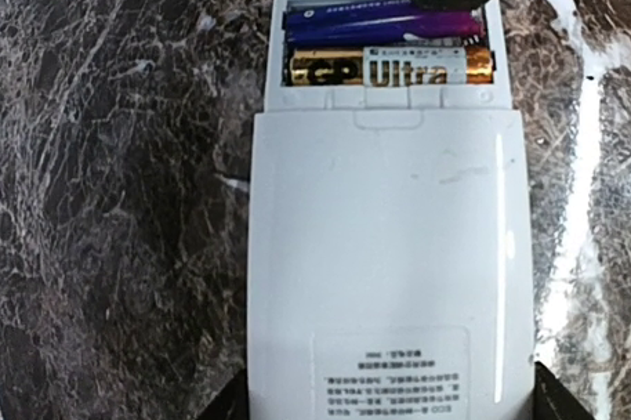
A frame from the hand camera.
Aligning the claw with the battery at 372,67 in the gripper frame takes 0.4 cm to the left and 6.2 cm up.
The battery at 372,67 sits 9.7 cm from the camera.
